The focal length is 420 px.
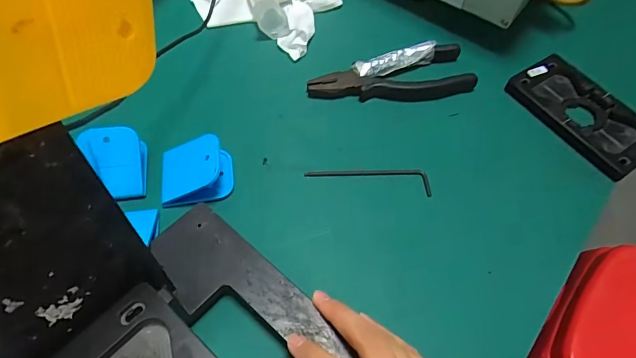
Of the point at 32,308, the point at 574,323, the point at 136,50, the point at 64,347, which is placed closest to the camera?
the point at 136,50

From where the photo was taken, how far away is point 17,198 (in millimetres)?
140

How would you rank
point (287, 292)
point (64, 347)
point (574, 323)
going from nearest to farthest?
point (64, 347) → point (287, 292) → point (574, 323)

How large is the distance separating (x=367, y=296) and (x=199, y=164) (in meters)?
0.293

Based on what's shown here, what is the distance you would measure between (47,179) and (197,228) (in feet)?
0.522

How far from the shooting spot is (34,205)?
147mm

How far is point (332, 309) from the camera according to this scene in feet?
0.860

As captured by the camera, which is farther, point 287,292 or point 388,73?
point 388,73

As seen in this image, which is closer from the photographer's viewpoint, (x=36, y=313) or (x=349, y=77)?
(x=36, y=313)

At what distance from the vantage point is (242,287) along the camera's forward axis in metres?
0.279

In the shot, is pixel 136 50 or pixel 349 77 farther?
pixel 349 77

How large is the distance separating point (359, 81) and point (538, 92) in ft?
0.551

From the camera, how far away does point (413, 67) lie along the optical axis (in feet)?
1.357

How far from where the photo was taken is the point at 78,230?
17.1 centimetres

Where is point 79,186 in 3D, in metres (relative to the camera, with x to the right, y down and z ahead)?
(-0.089, 0.003, 0.157)

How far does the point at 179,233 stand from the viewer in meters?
0.297

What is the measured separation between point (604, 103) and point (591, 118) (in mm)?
18

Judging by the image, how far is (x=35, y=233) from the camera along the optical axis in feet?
0.506

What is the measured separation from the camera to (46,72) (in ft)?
0.386

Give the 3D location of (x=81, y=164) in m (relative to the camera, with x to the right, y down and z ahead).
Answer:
(-0.086, -0.005, 0.153)

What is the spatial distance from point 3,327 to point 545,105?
0.415 meters

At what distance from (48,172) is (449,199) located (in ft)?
1.237

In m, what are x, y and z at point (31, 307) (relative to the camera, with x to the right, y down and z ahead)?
(-0.121, 0.055, 0.178)
